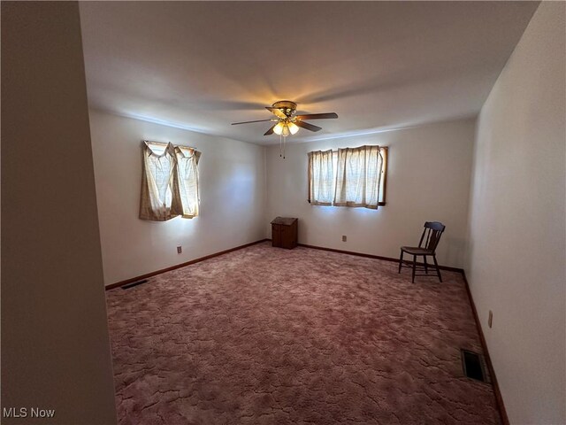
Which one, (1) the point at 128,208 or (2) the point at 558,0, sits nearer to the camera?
(2) the point at 558,0

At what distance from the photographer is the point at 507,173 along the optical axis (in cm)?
168

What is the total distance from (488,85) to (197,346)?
3526 mm

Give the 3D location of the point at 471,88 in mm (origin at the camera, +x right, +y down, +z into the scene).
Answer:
(1801, -1185, 2291)

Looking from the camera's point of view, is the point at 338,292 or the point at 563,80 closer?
the point at 563,80

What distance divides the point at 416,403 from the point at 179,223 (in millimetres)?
3686

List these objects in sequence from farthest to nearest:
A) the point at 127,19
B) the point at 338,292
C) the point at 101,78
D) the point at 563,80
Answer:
the point at 338,292 > the point at 101,78 > the point at 127,19 > the point at 563,80

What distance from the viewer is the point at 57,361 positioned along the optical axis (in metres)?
0.65

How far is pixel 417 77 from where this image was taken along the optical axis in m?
2.07

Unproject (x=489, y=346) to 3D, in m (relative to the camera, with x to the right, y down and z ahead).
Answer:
(1.62, 1.05, 1.88)

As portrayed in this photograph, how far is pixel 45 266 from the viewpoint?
24.6 inches

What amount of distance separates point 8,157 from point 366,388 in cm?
210

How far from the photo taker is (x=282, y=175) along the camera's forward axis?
5.50 m

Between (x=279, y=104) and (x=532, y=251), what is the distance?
2.32m

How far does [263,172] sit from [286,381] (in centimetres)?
457

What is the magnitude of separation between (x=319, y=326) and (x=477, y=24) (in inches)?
99.4

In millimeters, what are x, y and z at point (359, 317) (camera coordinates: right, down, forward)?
(797, 1092, 2502)

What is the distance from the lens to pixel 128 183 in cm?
332

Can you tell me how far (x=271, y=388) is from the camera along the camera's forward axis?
5.40ft

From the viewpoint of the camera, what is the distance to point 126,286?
327 cm

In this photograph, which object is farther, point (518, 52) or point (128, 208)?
point (128, 208)

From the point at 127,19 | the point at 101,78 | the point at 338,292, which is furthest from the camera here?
the point at 338,292

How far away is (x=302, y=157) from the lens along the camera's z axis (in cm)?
512
